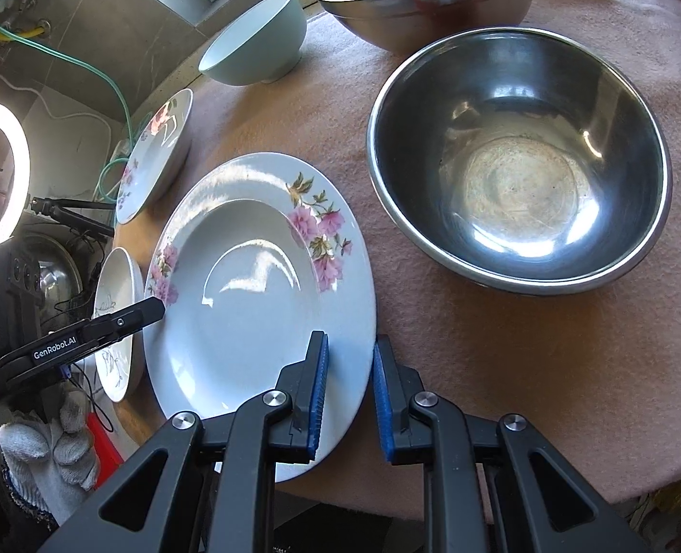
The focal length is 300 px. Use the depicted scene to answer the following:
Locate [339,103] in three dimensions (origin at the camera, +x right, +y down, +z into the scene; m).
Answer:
(-0.001, -0.121, 0.183)

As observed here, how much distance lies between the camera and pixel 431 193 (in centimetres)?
12.6

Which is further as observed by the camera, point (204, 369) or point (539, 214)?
point (204, 369)

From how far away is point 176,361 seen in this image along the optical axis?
20.4cm

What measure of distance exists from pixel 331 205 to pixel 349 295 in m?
0.046

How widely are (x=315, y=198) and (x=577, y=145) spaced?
0.141m

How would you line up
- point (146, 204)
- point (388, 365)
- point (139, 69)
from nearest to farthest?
point (388, 365)
point (146, 204)
point (139, 69)

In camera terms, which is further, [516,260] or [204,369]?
[204,369]

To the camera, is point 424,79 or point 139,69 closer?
point 424,79

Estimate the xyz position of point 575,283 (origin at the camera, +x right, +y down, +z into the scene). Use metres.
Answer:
(0.060, 0.002, 0.059)

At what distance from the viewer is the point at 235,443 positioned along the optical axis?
6.2 centimetres

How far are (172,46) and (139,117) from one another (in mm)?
234

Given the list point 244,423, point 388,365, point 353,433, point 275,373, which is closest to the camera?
point 244,423

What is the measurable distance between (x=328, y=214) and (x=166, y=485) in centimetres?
13.4

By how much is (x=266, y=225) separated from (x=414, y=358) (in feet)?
0.378

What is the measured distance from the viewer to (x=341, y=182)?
17.1 cm

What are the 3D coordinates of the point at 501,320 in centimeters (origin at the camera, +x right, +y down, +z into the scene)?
(7.2, 2.0, 11.9)

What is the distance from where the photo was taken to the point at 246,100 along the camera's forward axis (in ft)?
0.797

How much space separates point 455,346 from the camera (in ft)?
0.417

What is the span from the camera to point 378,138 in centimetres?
10.4

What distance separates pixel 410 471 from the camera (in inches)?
4.92

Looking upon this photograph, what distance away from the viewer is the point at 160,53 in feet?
1.160

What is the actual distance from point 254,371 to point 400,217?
0.134 metres
